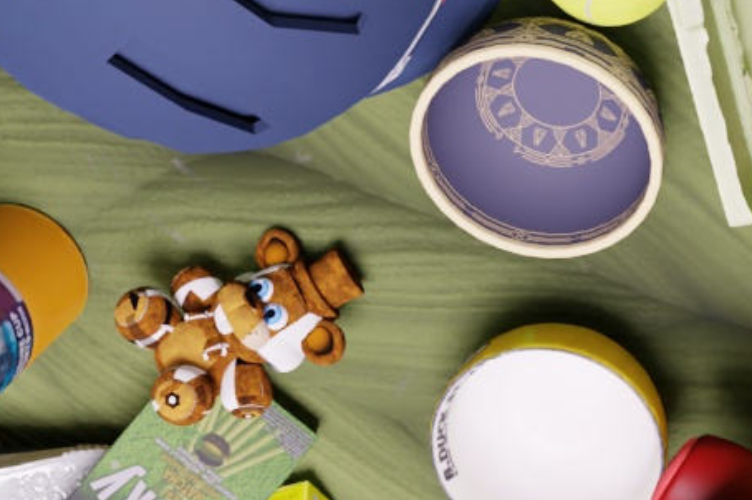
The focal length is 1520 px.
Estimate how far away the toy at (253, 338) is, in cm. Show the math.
Endpoints: (154, 382), (362, 289)
Real size ≈ 11.4 cm
Size in the image = sqrt((362 - 154)^2 + (382 - 289)^2) = 228 px
Distance from the camera = focal length * real size / size in the image = 1520 * 11.4 / 228 = 76.0 cm
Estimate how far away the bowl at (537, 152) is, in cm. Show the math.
Endpoints: (410, 136), (662, 136)
Real size ≈ 11.4 cm
Size in the image = 662 - 410 = 252 px
Distance from the camera = focal length * real size / size in the image = 1520 * 11.4 / 252 = 68.8 cm
